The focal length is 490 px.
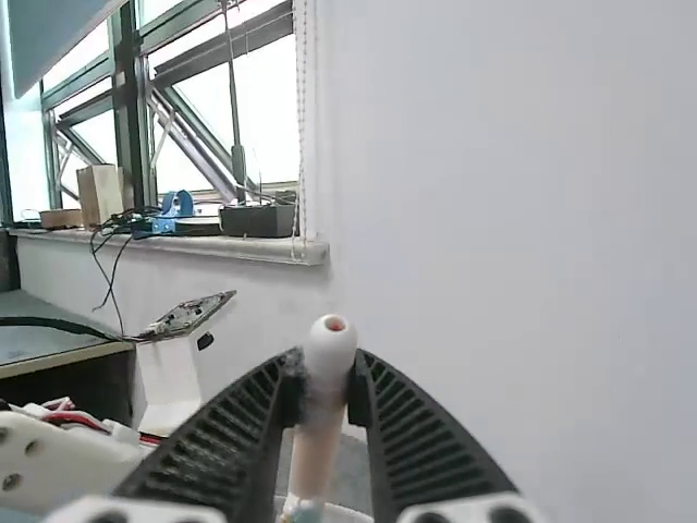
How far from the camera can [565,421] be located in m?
0.49

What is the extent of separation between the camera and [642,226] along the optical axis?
0.42 m

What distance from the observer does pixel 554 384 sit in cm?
49.5

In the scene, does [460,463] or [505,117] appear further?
[505,117]

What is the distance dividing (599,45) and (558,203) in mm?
137

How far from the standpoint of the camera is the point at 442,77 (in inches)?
20.69

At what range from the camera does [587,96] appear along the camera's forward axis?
0.43 metres

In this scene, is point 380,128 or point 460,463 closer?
point 460,463

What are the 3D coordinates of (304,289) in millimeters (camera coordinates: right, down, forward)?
(-81, 41, 747)

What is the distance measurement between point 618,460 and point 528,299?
170 millimetres

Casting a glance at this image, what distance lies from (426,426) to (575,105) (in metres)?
0.42

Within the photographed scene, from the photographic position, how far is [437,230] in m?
0.56

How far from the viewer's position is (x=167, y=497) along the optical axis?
0.251 ft

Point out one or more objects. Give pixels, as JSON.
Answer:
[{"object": "white pen", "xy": [328, 349]}]

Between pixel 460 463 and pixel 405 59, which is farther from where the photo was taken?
pixel 405 59

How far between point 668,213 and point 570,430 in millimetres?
231

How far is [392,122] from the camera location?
22.93 inches

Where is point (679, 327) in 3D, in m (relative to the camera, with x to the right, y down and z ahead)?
(0.270, 0.055, 0.414)
